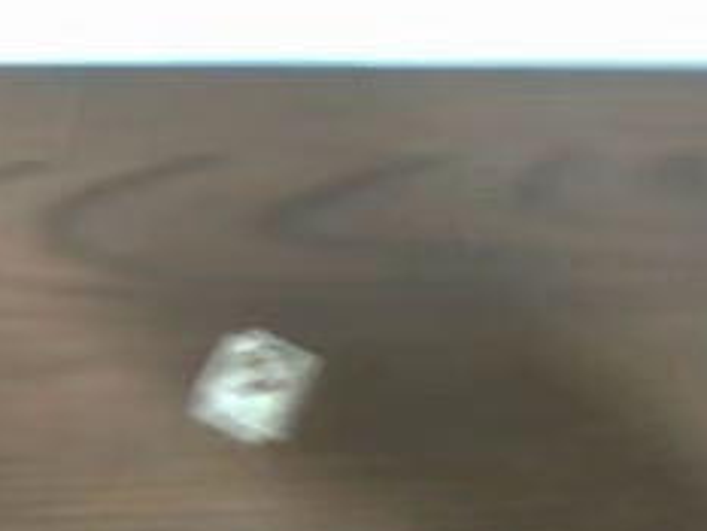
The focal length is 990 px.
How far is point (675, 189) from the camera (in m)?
0.526
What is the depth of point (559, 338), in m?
0.465
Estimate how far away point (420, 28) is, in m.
0.565
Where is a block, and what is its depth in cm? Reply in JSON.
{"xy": [256, 377], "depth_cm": 40.4}
